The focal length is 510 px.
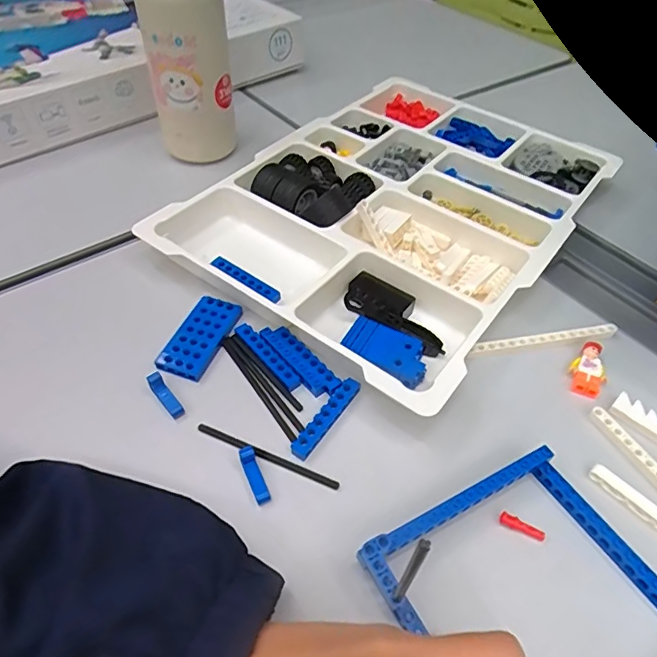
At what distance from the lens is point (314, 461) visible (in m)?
0.309

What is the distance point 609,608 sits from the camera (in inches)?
10.27

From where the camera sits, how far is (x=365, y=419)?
33.1 centimetres

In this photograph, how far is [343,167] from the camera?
47.4 cm

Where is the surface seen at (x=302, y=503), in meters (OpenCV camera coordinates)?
(-0.015, 0.099, 0.291)

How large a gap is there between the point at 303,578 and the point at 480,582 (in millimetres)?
94

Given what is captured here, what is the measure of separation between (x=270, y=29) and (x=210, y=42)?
0.199 metres

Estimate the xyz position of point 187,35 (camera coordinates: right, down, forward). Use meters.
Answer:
(-0.116, -0.241, 0.423)

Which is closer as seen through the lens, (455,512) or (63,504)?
(63,504)

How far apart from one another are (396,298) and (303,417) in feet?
0.384

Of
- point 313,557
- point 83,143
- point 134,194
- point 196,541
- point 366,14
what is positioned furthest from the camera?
point 366,14

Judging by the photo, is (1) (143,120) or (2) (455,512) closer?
(2) (455,512)

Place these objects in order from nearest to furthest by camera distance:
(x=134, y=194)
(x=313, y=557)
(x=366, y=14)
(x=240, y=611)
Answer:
1. (x=240, y=611)
2. (x=313, y=557)
3. (x=134, y=194)
4. (x=366, y=14)

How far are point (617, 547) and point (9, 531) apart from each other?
0.979 feet

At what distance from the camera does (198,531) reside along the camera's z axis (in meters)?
0.249

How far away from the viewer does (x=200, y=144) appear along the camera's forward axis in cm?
49.6

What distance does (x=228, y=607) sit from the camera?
0.217m

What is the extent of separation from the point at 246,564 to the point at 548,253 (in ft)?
1.019

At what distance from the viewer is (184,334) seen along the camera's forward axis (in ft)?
1.167

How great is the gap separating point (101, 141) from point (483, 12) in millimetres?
868

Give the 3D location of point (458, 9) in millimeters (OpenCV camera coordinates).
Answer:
(258, -636, 1024)

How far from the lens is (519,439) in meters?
0.326

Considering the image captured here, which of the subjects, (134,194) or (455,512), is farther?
(134,194)
